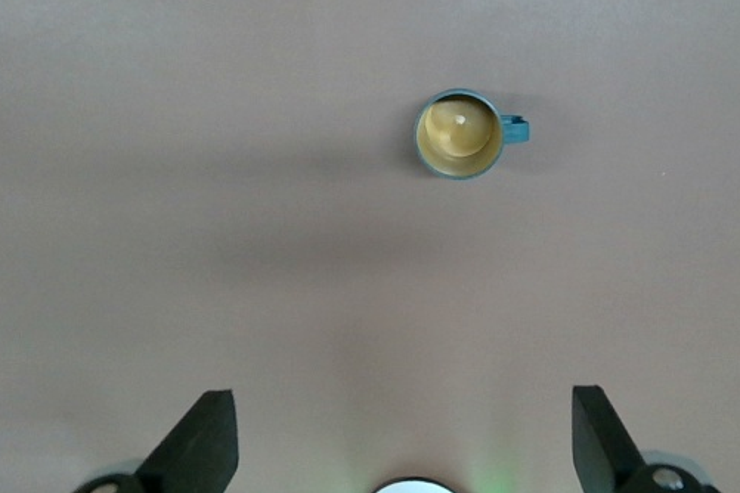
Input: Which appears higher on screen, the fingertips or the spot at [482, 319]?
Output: The spot at [482, 319].
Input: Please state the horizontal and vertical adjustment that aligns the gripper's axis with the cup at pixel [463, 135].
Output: 0.036 m right, then 0.066 m up.
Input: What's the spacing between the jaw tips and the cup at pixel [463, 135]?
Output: Approx. 0.436 m.
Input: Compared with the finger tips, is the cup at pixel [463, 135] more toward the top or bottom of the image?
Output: Top.
